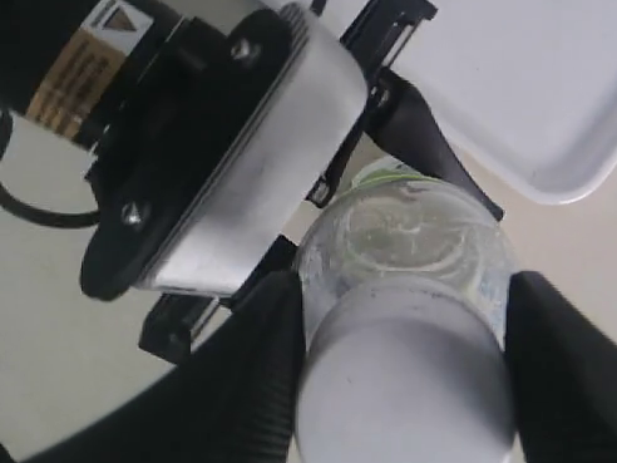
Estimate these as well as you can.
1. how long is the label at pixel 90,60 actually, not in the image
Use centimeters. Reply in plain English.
At full length, the label at pixel 90,60 measures close to 4.5 cm.
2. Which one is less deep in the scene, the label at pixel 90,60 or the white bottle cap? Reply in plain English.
When the label at pixel 90,60 and the white bottle cap are compared by distance to the camera, the closer is the white bottle cap.
